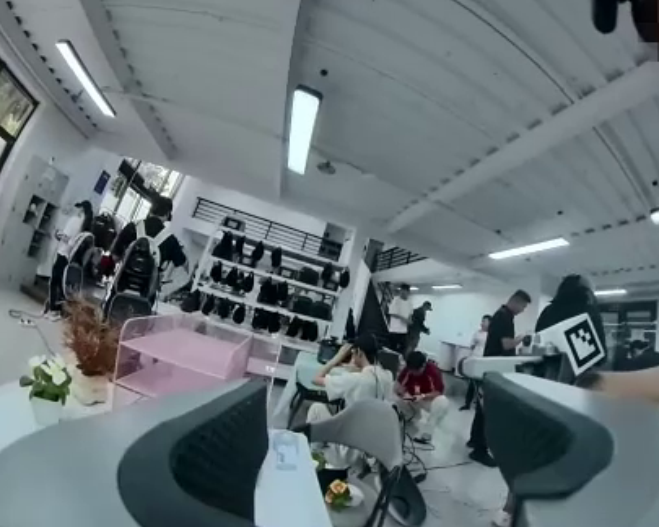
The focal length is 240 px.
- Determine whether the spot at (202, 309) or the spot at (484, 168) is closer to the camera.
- The spot at (484, 168).
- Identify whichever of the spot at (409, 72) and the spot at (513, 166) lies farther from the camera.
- The spot at (513, 166).
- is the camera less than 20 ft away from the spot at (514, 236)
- Yes.
